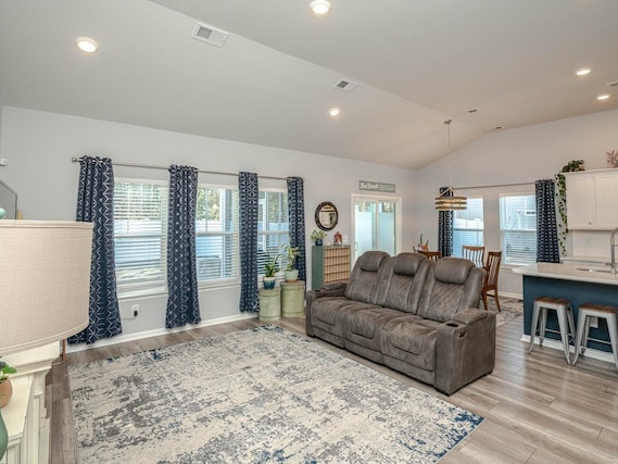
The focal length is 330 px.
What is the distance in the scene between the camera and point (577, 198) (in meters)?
5.54

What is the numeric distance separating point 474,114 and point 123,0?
208 inches

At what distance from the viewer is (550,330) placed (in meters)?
4.05

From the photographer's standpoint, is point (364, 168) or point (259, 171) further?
point (364, 168)

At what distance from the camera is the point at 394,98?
16.2ft

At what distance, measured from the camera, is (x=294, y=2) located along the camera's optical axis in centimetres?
274

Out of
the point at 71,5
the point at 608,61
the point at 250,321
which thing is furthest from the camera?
the point at 250,321

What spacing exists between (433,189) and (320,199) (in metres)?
3.33

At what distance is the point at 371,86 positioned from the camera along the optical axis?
14.7 ft

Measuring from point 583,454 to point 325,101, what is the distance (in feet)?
14.8

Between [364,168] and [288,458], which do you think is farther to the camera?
[364,168]

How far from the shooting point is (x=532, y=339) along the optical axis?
3818mm

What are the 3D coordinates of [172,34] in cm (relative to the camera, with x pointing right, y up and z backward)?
(-129, 187, -321)

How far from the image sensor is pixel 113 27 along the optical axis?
3.06 meters

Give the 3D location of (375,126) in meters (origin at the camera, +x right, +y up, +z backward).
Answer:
(1.17, 1.85, -5.77)

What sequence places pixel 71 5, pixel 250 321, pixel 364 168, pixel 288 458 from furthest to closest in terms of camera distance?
pixel 364 168 > pixel 250 321 > pixel 71 5 > pixel 288 458

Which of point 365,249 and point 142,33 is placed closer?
point 142,33

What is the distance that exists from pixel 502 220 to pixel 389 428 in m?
6.00

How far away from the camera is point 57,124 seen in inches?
161

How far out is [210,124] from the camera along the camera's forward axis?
481 centimetres

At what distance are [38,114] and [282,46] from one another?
2965mm

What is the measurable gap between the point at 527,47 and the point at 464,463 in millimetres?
3913

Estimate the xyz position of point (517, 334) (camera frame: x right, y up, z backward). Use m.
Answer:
(2.94, -1.44, -4.55)
